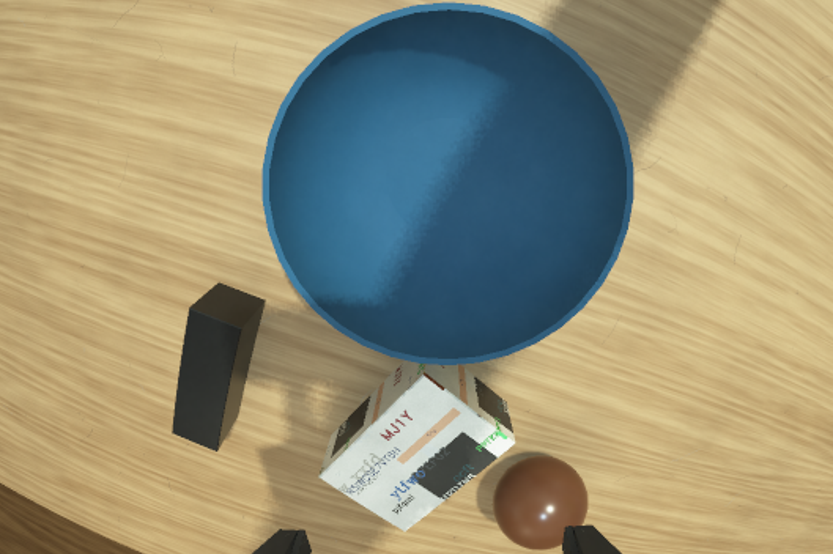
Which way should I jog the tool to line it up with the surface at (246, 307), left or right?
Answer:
Left.
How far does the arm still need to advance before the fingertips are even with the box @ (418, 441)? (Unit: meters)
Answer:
0.107 meters.
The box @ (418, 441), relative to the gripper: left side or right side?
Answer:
Left.
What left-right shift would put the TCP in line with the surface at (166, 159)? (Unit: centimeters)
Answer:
14.5 centimeters left.
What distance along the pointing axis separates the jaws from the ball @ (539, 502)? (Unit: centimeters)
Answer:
10.1 centimeters.
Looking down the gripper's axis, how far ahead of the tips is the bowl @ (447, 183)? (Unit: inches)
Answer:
5.7 inches.
